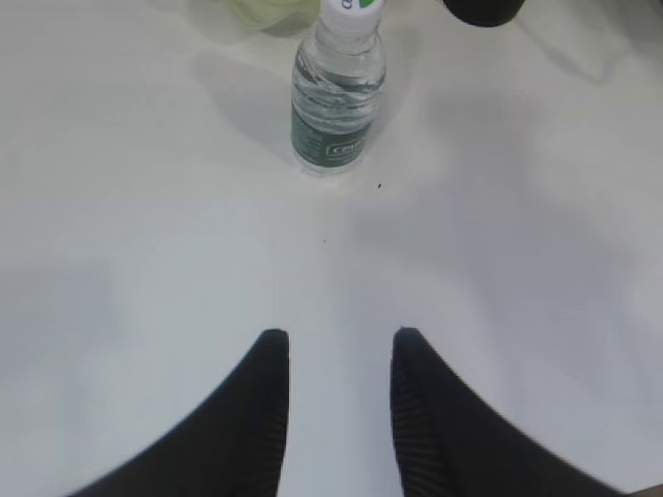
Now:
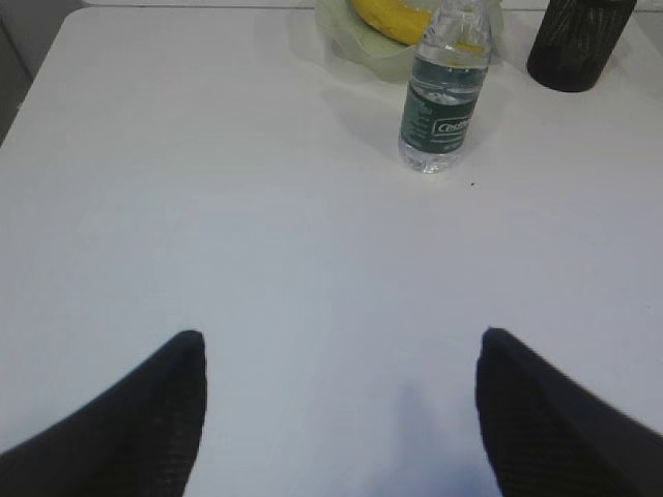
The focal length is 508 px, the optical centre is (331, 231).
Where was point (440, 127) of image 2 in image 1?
[335, 150]
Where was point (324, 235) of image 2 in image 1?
[220, 284]
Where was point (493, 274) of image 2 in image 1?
[401, 305]
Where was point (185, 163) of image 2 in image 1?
[38, 204]
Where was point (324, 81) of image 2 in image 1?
[193, 43]
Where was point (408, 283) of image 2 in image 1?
[315, 331]
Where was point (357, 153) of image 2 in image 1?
[246, 159]
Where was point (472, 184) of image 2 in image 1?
[379, 186]
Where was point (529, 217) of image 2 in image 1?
[439, 224]
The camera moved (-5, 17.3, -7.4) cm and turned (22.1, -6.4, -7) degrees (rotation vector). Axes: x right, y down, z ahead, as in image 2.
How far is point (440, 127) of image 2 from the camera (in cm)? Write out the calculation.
In image 1: (335, 150)
Lens distortion: small
Without the rotation = (335, 150) rotated by (-22.1, 6.4, 7) degrees = (391, 353)
Parallax in y = 353 − 127 = 226 px
Pixels from centre = 353 − 231 = 122 px
Depth = (focal length × move down − pixels from centre × move ahead) ÷ parallax = (508 × 17.3 − 122 × (-7.4)) ÷ 226 = (8788.4 − (-902.8)) ÷ 226 = 9691.2 ÷ 226 = 42.9 cm
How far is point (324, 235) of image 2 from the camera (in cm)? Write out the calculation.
In image 1: (220, 284)
Lens distortion: small
Without the rotation = (220, 284) rotated by (-22.1, 6.4, 7) degrees = (250, 485)
Parallax in y = 485 − 235 = 250 px
Pixels from centre = 485 − 231 = 254 px
Depth = (focal length × move down − pixels from centre × move ahead) ÷ parallax = (508 × 17.3 − 254 × (-7.4)) ÷ 250 = (8788.4 − (-1879.6)) ÷ 250 = 10668 ÷ 250 = 42.7 cm
